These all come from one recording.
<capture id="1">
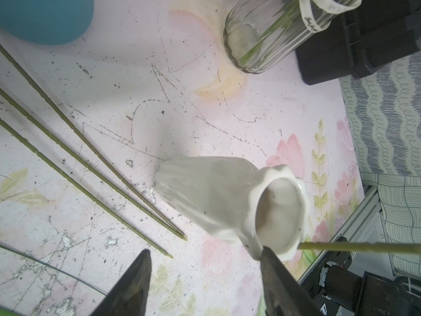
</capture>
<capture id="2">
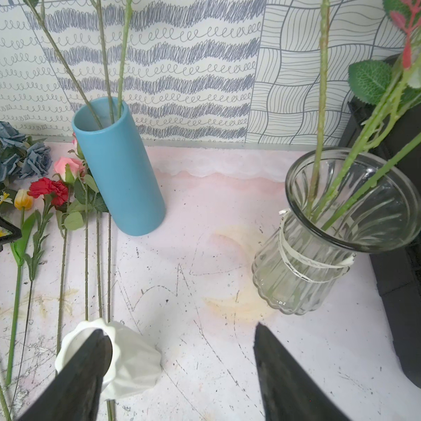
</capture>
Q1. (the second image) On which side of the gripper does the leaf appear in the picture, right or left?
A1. Right.

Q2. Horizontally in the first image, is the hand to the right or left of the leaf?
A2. Right.

